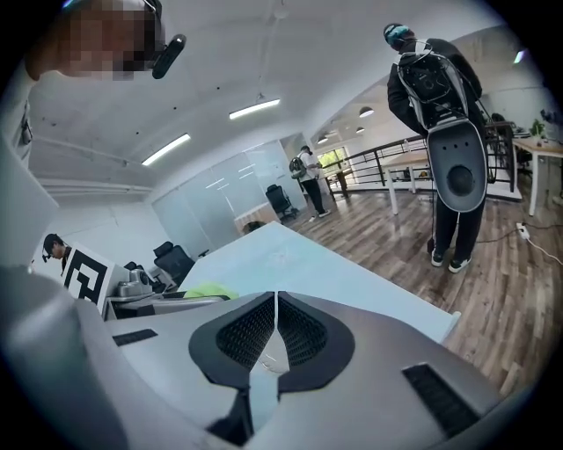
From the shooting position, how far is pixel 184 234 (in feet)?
10.943

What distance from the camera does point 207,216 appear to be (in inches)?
135.44

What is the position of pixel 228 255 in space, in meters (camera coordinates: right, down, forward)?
(-0.346, 0.200, 0.855)

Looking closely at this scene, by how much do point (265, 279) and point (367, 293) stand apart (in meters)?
0.328

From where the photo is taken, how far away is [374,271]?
1022mm

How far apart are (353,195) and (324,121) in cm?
210.8

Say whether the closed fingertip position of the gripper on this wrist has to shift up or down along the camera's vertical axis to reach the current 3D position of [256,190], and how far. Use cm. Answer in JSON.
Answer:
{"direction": "up", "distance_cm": 105.0}

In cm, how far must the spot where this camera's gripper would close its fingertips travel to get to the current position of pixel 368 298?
24.6

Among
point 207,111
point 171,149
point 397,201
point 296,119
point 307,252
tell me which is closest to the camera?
point 307,252

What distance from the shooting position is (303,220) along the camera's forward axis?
3079 millimetres

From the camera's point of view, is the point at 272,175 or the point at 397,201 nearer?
the point at 397,201

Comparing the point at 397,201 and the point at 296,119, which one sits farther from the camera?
the point at 296,119

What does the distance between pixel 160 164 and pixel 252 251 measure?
4.187 metres

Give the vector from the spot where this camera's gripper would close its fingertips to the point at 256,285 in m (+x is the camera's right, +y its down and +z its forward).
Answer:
(-0.075, 0.157, 0.336)

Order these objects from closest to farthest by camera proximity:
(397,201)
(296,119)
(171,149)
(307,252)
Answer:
1. (307,252)
2. (397,201)
3. (171,149)
4. (296,119)

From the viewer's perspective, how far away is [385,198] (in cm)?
213.0

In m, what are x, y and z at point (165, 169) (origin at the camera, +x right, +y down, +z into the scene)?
(-3.143, -1.564, 2.859)

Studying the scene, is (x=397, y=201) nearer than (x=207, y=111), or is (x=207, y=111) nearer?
(x=397, y=201)

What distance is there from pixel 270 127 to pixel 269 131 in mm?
145

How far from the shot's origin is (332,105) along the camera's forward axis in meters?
2.386

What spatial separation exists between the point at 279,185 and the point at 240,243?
3.095 m

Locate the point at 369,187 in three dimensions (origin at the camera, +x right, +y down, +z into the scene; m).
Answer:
(2.203, -0.939, 2.865)

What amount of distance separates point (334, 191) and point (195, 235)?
4.394 metres

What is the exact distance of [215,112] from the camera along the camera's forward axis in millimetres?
2514

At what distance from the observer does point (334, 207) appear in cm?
289.1

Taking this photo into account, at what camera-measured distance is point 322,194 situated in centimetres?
437.4

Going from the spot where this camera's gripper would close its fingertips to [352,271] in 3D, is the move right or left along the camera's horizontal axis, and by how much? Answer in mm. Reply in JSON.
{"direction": "right", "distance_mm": 199}
